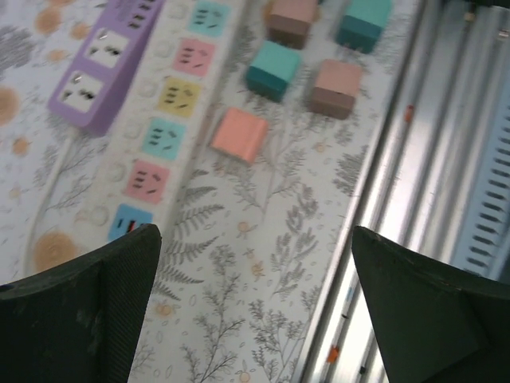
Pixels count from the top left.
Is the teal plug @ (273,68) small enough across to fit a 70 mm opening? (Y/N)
Y
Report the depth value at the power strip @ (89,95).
Estimated at 29.4 cm.
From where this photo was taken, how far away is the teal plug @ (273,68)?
Depth: 29.3 cm.
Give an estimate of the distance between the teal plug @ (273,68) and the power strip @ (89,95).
Somewhere around 17.7 cm.
